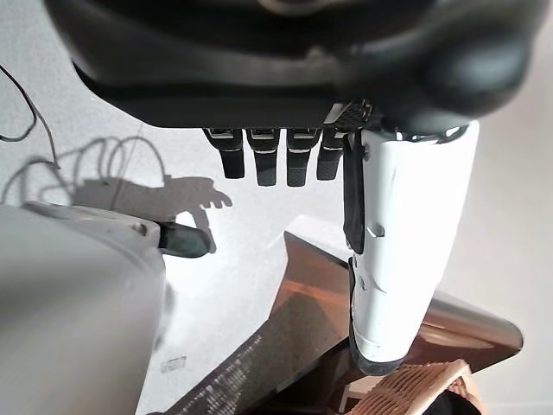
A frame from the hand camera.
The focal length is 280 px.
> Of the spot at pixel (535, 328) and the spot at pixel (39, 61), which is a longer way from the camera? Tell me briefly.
My answer is the spot at pixel (535, 328).
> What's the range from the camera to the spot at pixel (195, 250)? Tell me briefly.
Roughly 59.4 centimetres from the viewpoint.
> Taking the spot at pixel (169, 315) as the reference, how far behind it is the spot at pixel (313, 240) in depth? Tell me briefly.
It's 13.4 centimetres farther away.
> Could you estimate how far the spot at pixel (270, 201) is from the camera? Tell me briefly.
67.8 centimetres, roughly.
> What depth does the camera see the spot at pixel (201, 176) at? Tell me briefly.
Somewhere near 62.3 centimetres.
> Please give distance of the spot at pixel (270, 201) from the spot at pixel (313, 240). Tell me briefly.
The distance is about 14.9 centimetres.
